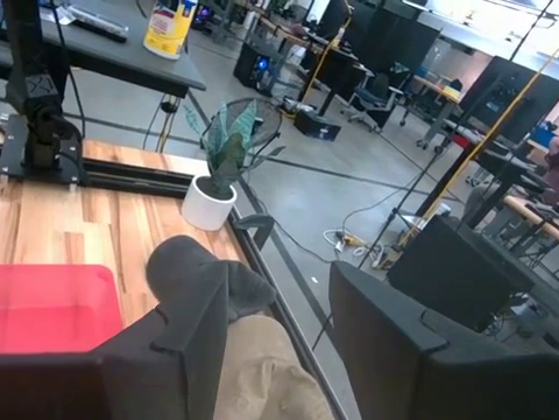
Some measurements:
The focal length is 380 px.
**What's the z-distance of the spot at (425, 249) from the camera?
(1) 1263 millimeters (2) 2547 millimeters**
(2)

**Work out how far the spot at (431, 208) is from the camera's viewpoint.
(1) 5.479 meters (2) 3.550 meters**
(2)

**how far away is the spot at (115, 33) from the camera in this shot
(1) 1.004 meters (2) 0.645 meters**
(1)

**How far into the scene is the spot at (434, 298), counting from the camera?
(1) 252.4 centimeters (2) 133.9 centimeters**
(1)

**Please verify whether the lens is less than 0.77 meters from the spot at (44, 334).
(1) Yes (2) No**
(1)

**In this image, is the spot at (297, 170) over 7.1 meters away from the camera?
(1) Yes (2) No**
(2)

